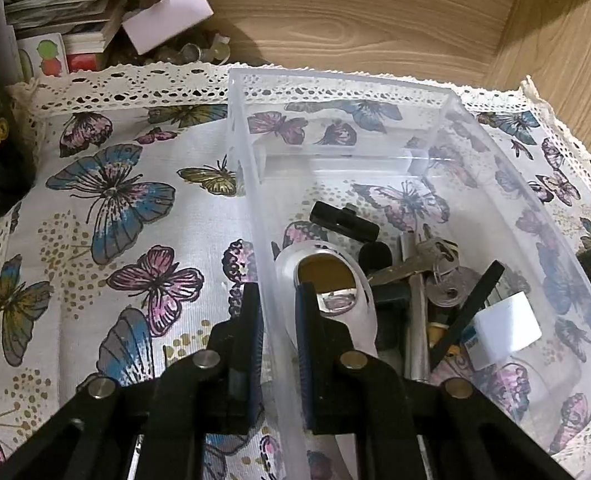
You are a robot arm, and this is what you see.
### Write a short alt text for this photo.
A black robot gripper reaches over the edge of a clear plastic bin holding assorted small items on a patterned tablecloth.

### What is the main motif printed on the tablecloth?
Blue, pink and yellowish butterflies

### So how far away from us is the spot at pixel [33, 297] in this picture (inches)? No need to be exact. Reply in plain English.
Depth: 6 inches.

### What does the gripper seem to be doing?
Possibly gripping or moving the container's side

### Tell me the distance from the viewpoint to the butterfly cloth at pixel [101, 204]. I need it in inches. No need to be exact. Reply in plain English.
The butterfly cloth at pixel [101, 204] sits about 8 inches away.

